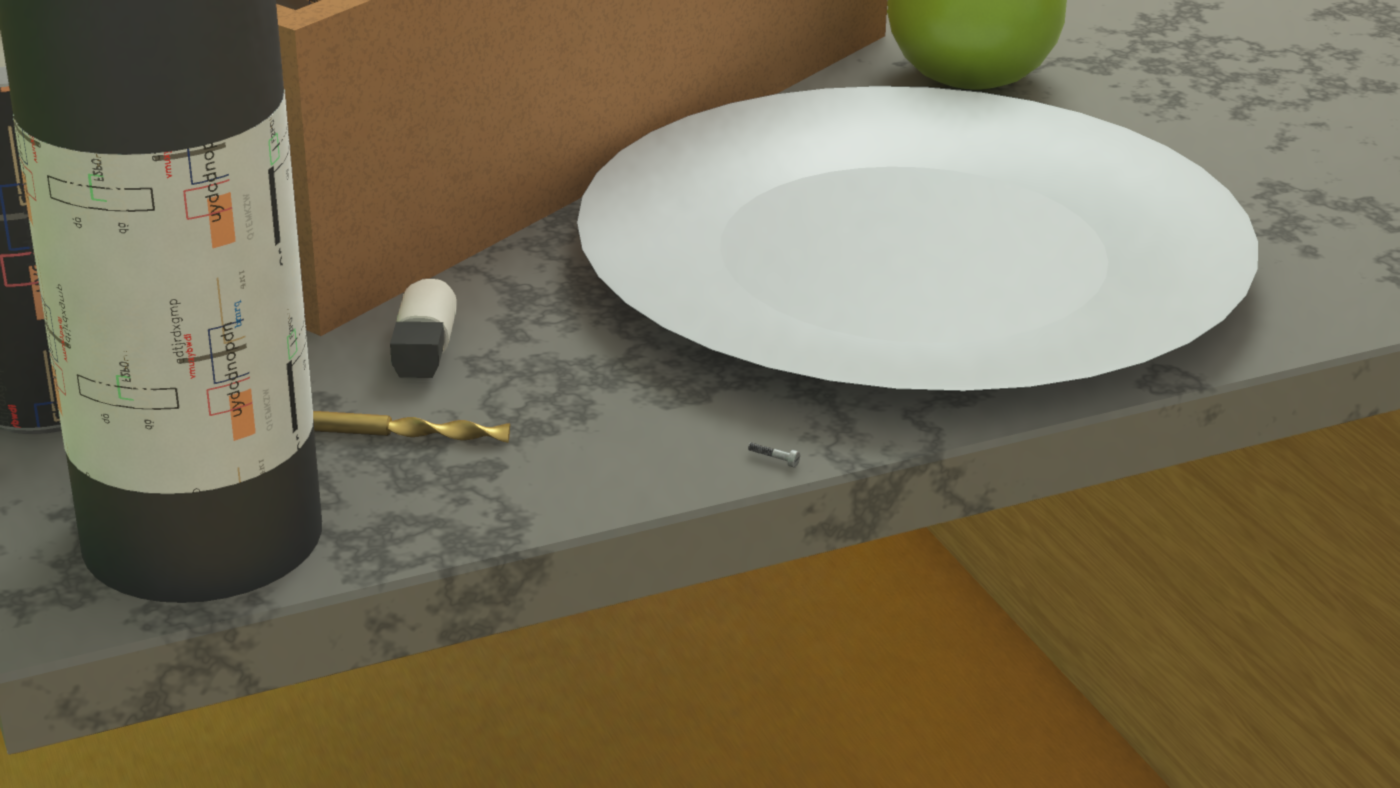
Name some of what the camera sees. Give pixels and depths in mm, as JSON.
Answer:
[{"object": "plate", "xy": [918, 238], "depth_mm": 906}, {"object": "bolt", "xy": [776, 453], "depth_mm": 766}]

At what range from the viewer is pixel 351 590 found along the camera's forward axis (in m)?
0.703

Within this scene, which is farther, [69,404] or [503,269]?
[503,269]

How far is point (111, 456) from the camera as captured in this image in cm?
67.3

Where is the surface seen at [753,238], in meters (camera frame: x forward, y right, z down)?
(0.904, 0.021, -0.062)

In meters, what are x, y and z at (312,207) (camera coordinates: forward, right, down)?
(0.814, -0.139, -0.067)

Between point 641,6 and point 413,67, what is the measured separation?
13.5 cm

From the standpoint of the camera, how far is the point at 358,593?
70.3cm

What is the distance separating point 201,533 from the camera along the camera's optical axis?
68.4 cm

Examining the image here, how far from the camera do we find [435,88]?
0.848 m

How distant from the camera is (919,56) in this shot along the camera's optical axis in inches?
40.28

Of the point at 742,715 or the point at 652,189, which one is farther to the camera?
the point at 742,715

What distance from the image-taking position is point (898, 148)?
971mm

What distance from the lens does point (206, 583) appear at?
0.694 meters

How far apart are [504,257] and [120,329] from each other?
0.873ft

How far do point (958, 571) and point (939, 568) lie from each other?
18 mm

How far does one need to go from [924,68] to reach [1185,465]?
0.781 m

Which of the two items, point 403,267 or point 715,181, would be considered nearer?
point 403,267
